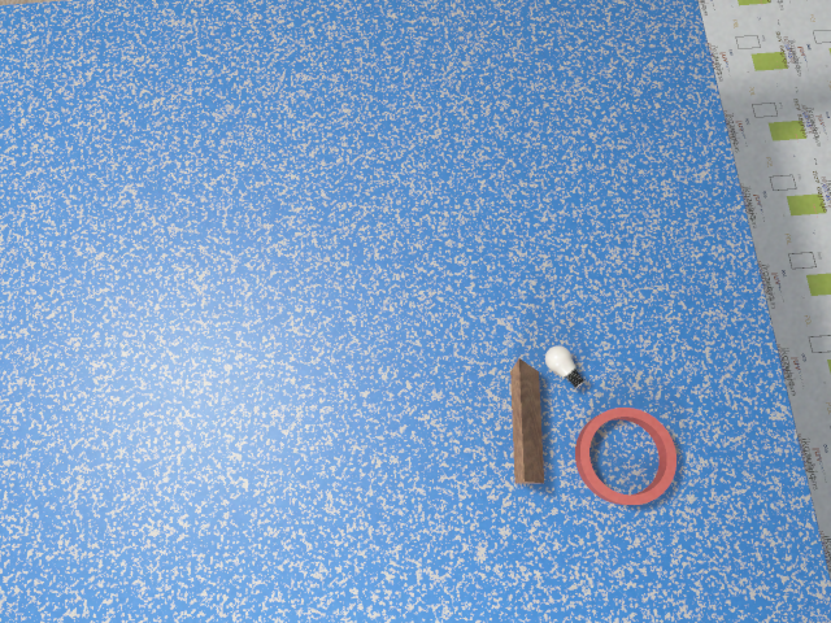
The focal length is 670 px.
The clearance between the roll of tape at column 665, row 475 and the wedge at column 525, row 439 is 3.3 cm.
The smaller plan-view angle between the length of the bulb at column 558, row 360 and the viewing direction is 34 deg.
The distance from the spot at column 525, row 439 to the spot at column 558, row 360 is 9.9 cm.
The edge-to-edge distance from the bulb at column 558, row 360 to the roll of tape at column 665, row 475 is 3.4 cm.
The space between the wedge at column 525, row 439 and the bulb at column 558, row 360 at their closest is 1.1 cm.
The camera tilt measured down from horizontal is 74 deg.
